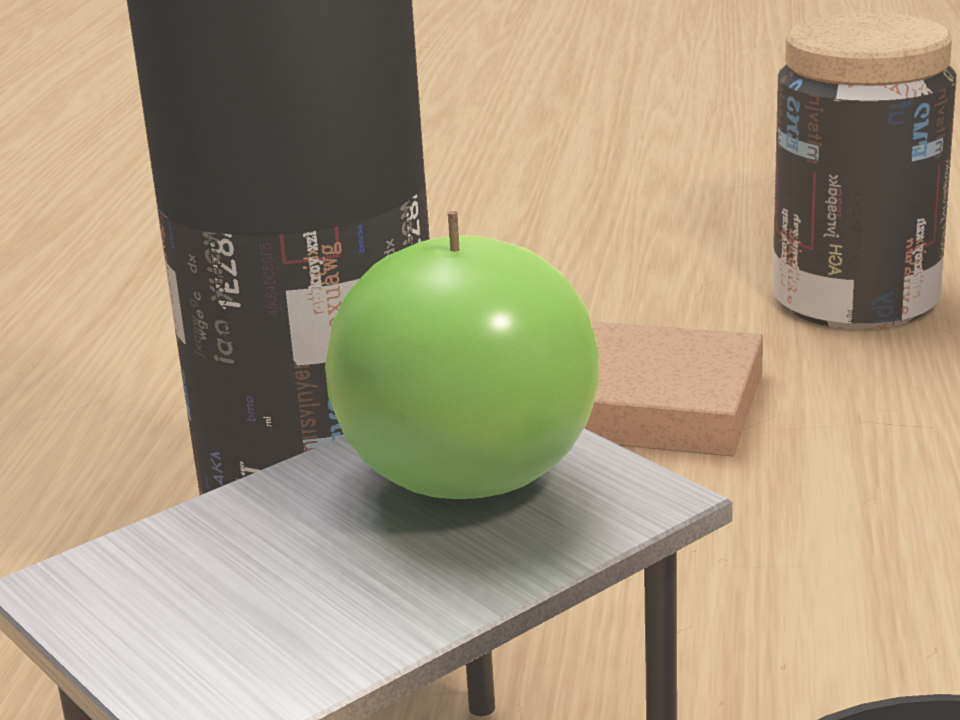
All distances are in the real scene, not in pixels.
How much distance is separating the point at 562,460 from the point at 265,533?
8.5cm

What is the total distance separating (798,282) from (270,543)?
1.377ft

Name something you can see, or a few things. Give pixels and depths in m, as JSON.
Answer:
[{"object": "jar", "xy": [862, 169], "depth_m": 0.741}]

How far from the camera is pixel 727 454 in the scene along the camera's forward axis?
2.223 feet

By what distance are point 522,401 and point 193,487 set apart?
0.306 meters

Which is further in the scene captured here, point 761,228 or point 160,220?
point 761,228

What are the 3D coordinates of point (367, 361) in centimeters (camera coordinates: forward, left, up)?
(40.9, 2.8, 0.0)

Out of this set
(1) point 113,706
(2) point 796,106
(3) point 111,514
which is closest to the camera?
(1) point 113,706

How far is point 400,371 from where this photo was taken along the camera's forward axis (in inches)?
15.90

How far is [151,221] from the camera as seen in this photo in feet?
3.173

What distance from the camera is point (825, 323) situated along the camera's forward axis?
78.3cm

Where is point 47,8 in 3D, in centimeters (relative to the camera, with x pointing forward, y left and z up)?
(147.9, 38.8, 31.5)

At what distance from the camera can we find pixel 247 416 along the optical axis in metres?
0.533

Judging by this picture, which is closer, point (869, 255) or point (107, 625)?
point (107, 625)

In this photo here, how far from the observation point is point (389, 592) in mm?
402

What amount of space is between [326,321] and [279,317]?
1.5cm

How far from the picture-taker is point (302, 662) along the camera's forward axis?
0.378m

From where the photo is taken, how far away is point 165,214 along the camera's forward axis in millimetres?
522
